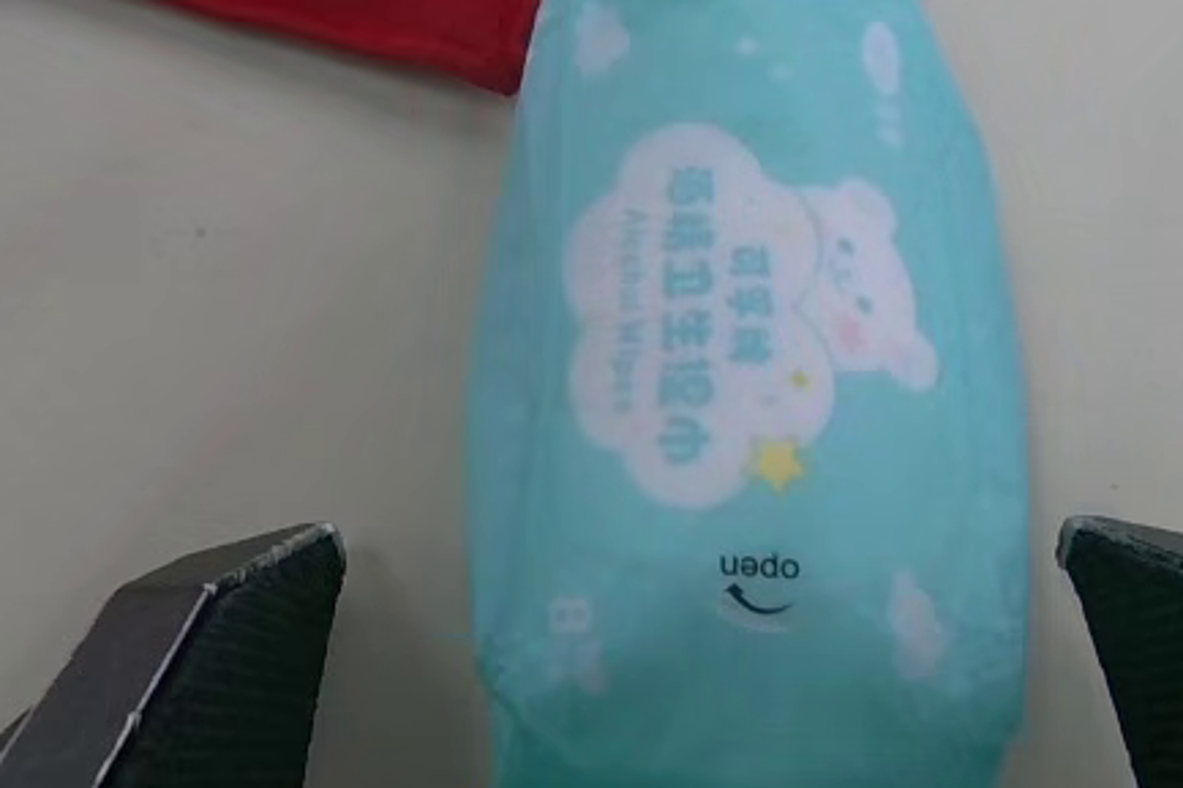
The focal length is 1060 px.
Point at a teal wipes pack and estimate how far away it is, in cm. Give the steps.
Pixel: (753, 432)
Endpoints: (470, 422), (1023, 422)
Span in the image = 1023 − 470 = 553 px
Actual span ≈ 5.4 cm
Depth = focal length × actual span / span in the image = 1060 × 5.4 / 553 = 10.4 cm
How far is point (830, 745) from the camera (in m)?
0.09
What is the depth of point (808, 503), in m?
0.09
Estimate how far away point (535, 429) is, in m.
0.10
